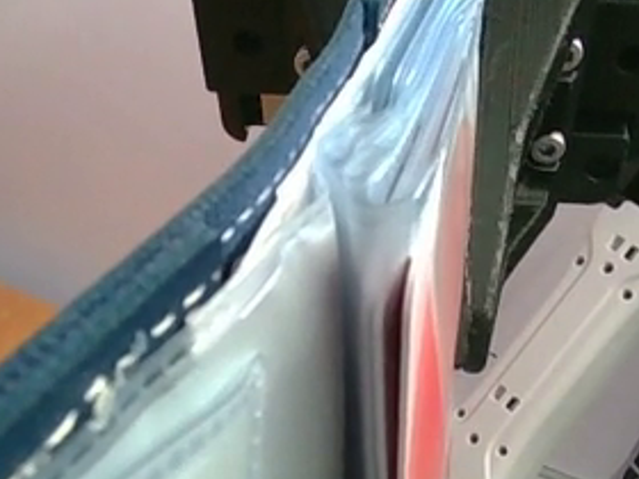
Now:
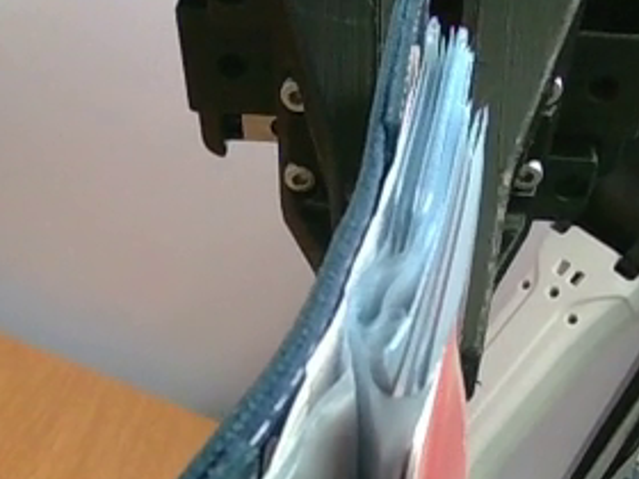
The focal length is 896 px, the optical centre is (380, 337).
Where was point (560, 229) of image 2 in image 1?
[614, 204]
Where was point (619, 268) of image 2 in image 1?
out of view
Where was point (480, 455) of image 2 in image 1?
[538, 426]
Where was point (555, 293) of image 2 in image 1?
[609, 268]
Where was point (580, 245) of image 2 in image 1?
[634, 220]
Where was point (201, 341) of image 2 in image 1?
hidden
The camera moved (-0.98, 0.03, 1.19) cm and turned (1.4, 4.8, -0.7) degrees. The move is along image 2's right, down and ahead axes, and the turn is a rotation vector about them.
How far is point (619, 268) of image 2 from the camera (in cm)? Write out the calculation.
In image 1: out of view, so can't triangulate
Depth ≈ 46.7 cm
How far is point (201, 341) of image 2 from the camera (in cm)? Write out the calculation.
In image 1: hidden, so can't triangulate
Depth ≈ 79.8 cm
